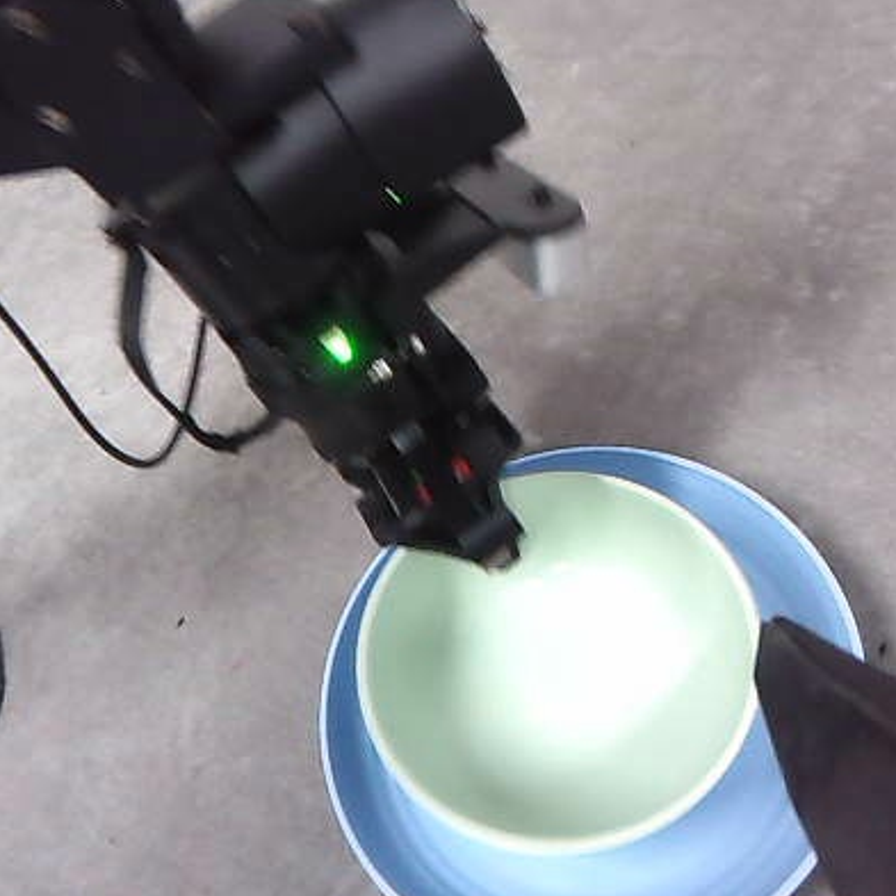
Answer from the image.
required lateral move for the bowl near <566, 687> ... Right
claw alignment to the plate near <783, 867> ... Right by 12.8 centimetres, down by 18.3 centimetres
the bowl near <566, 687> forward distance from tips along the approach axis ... 22.9 centimetres
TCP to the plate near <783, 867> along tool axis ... 14.8 centimetres
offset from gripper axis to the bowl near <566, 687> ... Right by 7.3 centimetres, down by 17.4 centimetres
